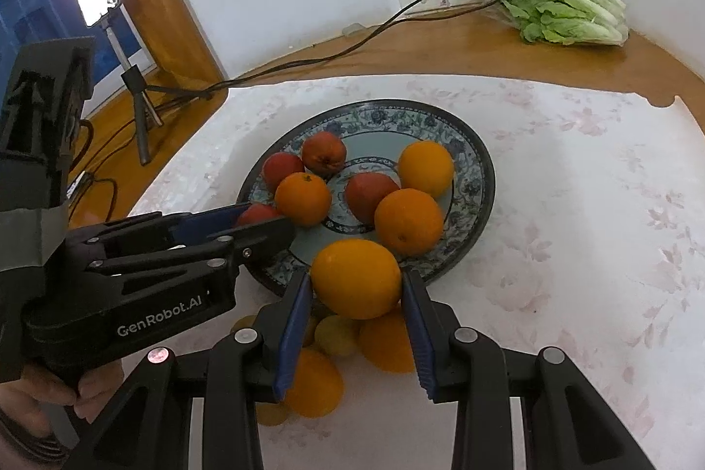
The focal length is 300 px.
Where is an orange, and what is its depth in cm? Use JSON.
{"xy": [410, 220], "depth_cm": 14.5}
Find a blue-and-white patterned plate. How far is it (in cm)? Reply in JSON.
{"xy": [375, 130], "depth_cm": 24.0}
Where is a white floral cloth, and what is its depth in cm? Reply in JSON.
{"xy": [610, 251], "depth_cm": 12.9}
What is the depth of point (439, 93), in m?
0.264
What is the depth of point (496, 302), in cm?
13.8
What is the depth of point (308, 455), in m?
0.109
